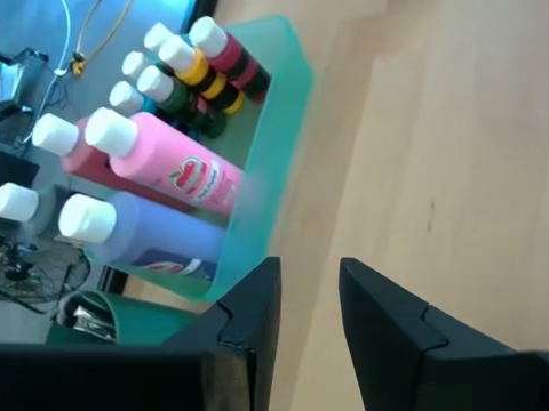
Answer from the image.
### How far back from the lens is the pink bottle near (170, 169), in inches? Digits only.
10.6

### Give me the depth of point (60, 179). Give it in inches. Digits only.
89.5

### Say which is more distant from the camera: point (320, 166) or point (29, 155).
point (29, 155)

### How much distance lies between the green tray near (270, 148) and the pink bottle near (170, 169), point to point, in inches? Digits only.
3.5

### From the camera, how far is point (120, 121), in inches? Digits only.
9.6

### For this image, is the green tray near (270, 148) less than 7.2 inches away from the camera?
No

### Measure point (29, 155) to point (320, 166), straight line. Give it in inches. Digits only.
112.5

